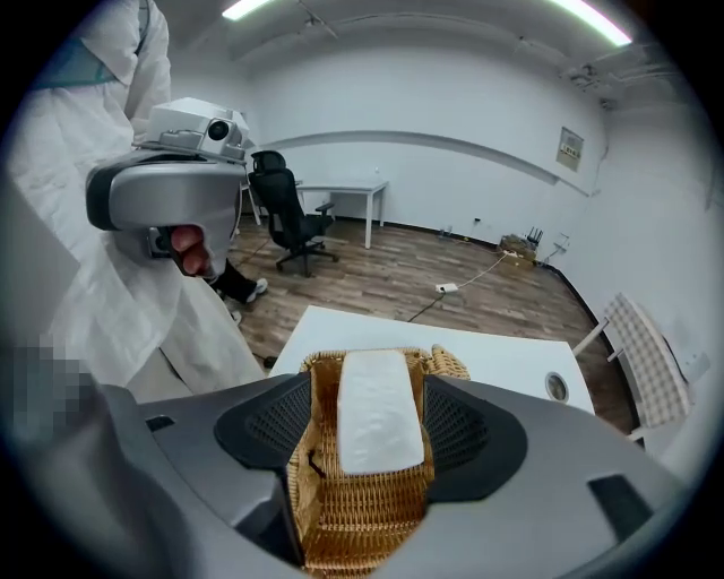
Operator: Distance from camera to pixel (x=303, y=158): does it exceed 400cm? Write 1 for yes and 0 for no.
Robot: 0
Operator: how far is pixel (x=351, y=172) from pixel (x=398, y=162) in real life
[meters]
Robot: About 0.717m, straight-line.
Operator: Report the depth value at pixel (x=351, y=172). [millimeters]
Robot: That's 2267mm.
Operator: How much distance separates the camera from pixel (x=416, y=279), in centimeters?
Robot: It's roughly 164.2cm from the lens.
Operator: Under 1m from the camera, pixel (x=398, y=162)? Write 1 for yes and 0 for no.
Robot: 0
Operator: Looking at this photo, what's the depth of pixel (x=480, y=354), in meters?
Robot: It's roughly 0.250m from the lens.
